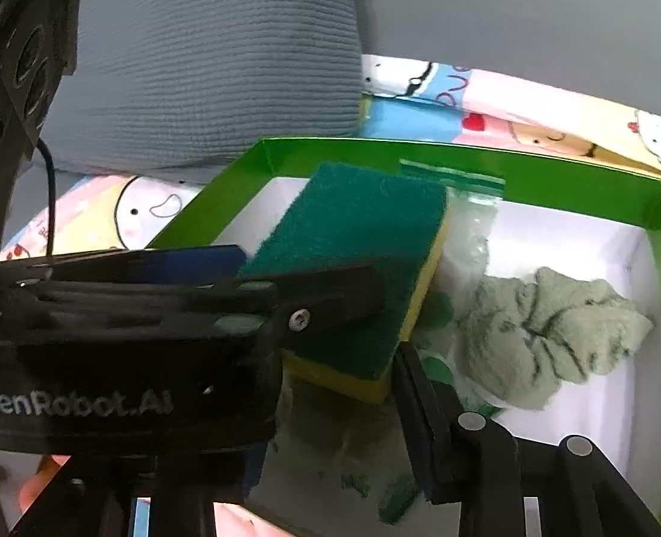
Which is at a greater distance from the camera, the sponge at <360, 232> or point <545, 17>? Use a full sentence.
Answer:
Seen from the camera, of the sponge at <360, 232> and point <545, 17> the further one is point <545, 17>.
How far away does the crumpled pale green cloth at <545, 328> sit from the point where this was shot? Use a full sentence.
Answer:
The camera is separated from the crumpled pale green cloth at <545, 328> by 0.153m.
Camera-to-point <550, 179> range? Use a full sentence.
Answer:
In camera coordinates, point <550, 179> has a depth of 0.172m.
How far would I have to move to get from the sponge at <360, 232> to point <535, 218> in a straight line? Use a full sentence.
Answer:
The sponge at <360, 232> and point <535, 218> are 0.123m apart.
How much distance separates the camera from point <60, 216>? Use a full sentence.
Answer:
The range from the camera to point <60, 216> is 0.365m.
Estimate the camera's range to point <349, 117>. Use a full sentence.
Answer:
Seen from the camera, point <349, 117> lies at a depth of 0.334m.
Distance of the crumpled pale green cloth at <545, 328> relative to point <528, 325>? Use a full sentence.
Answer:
As the crow flies, point <528, 325> to the crumpled pale green cloth at <545, 328> is 0.009m.
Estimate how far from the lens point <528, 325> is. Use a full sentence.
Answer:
The photo places point <528, 325> at a depth of 0.157m.
